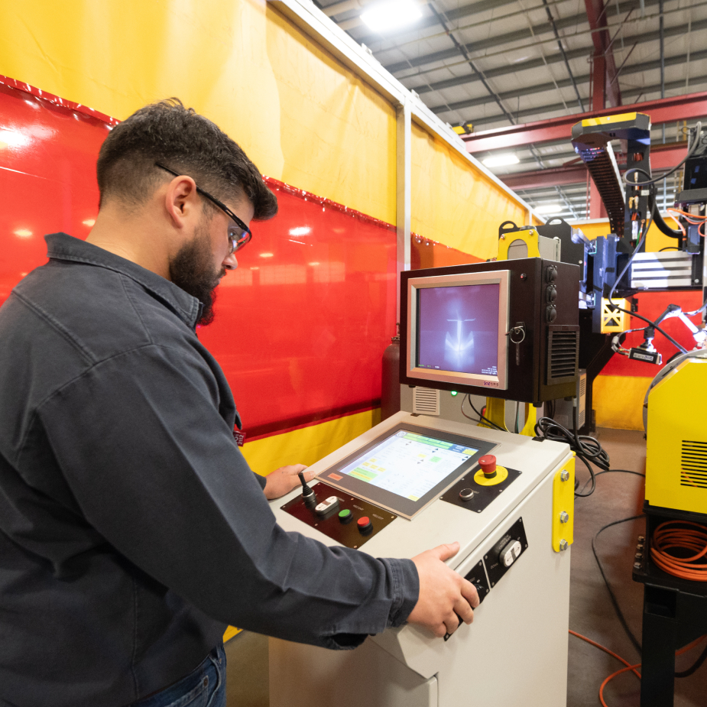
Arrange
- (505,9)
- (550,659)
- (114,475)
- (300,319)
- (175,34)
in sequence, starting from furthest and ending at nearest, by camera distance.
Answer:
1. (505,9)
2. (300,319)
3. (175,34)
4. (550,659)
5. (114,475)

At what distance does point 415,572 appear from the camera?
0.69m

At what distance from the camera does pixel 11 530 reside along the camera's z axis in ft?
1.84

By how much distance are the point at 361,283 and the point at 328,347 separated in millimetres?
447

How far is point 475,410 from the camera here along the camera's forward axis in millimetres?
1454

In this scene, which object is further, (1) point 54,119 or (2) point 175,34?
(2) point 175,34

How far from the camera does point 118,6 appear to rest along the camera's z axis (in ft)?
4.32

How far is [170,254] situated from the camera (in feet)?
2.31

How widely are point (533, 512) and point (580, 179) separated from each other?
717cm

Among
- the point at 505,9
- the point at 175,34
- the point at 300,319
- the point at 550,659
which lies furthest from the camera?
the point at 505,9

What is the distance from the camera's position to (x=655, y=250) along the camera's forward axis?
472 cm

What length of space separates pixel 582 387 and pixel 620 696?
8.64 feet

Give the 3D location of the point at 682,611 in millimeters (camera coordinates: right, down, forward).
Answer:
(907, 709, 1204)

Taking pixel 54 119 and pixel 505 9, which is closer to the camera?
pixel 54 119

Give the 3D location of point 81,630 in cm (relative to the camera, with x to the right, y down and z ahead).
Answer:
(-37, 38, 60)

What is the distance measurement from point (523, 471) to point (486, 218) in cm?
356

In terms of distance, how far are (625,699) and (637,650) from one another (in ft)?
1.03

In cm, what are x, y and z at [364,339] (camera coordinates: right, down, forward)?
(6, -8, 242)

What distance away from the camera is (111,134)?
2.43 feet

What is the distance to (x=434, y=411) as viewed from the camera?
149 cm

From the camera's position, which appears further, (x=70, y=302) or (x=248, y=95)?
(x=248, y=95)

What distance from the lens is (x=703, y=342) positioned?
6.12ft

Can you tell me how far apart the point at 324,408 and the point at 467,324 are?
42.4 inches
